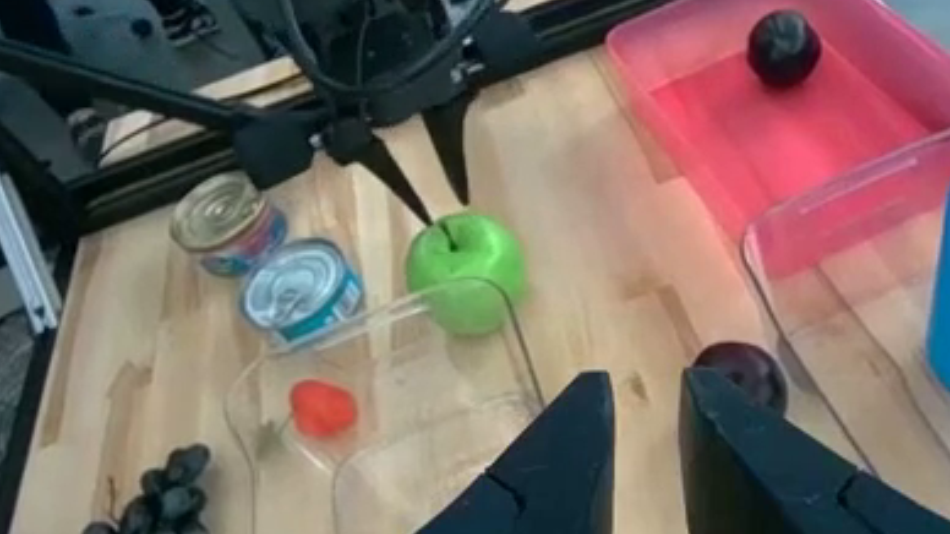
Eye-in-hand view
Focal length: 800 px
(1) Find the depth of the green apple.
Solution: The distance between the lens and the green apple is 52.6 centimetres.
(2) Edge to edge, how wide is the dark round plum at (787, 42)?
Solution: Edge to edge, the dark round plum at (787, 42) spans 5.3 centimetres.
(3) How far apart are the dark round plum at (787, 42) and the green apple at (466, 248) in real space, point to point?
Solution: distance from the dark round plum at (787, 42) to the green apple at (466, 248) is roughly 29.9 centimetres
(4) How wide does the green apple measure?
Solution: Edge to edge, the green apple spans 7.6 centimetres.
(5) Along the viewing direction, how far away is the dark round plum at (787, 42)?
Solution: Relative to the camera, the dark round plum at (787, 42) sits at a depth of 61.6 centimetres.
